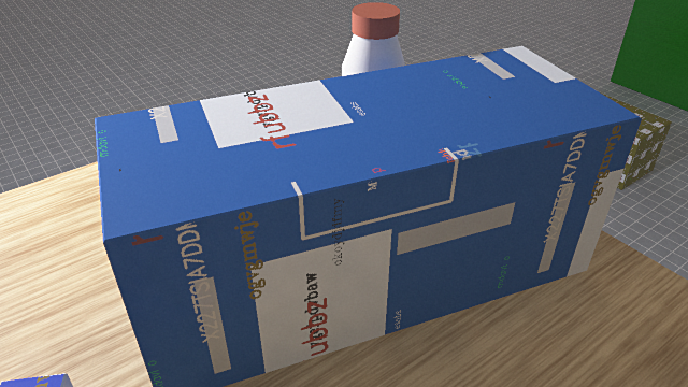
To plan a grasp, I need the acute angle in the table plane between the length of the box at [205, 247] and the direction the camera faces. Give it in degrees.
69
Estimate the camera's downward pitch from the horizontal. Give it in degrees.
37
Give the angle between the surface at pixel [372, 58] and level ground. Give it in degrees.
71
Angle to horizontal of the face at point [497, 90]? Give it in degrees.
0
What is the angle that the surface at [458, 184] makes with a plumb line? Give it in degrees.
0
